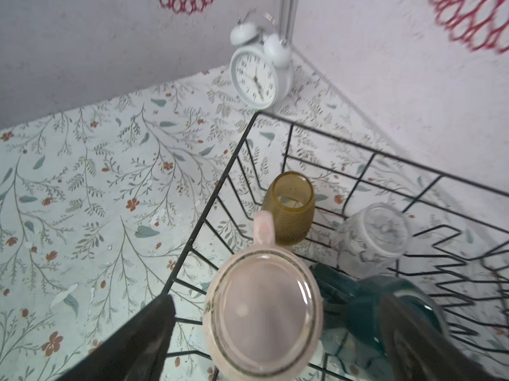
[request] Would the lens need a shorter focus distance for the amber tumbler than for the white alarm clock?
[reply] Yes.
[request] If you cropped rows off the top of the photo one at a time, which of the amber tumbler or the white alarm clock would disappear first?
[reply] The white alarm clock.
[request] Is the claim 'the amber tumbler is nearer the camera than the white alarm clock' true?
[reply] Yes.
